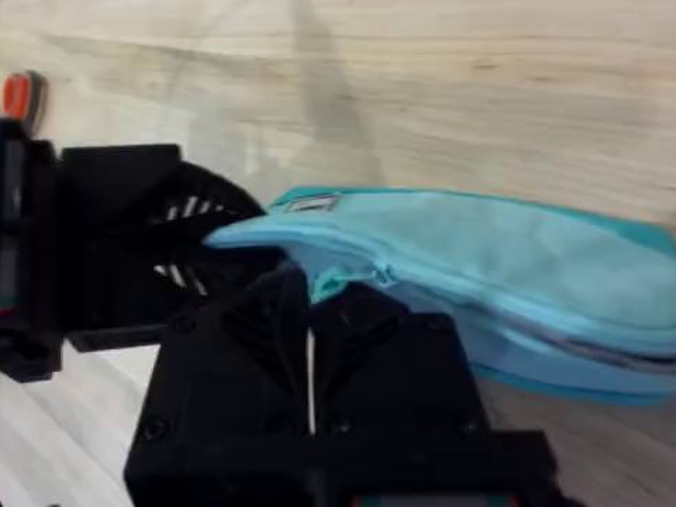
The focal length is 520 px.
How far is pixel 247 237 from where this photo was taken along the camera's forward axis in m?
0.230

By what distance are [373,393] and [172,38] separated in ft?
1.278

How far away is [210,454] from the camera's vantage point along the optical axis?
10.2 cm

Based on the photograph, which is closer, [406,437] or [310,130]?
[406,437]

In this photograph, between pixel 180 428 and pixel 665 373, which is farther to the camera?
pixel 665 373

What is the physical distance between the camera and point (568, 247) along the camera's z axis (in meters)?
0.213

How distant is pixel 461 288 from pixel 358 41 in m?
0.187

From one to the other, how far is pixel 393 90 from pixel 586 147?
111 mm

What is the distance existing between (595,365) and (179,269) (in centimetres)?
17.5

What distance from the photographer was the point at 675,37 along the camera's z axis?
0.232 metres

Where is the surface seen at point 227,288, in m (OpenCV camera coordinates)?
(-0.052, 0.016, 0.239)

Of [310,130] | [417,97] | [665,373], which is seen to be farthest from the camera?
[310,130]

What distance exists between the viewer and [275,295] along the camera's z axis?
0.158 metres

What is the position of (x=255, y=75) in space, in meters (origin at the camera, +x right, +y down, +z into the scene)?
(-0.059, -0.128, 0.364)

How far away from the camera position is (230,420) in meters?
0.114

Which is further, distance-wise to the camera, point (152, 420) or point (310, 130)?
point (310, 130)

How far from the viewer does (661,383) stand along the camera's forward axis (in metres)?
0.209

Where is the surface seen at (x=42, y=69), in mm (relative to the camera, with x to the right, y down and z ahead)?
(-316, -197, 531)

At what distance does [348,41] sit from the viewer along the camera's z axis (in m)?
0.323

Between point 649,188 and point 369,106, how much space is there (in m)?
0.154

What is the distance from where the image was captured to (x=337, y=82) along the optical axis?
0.326 m

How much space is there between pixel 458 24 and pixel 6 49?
0.555 m

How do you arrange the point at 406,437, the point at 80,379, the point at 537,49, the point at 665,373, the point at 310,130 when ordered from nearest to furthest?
the point at 406,437 < the point at 665,373 < the point at 537,49 < the point at 310,130 < the point at 80,379
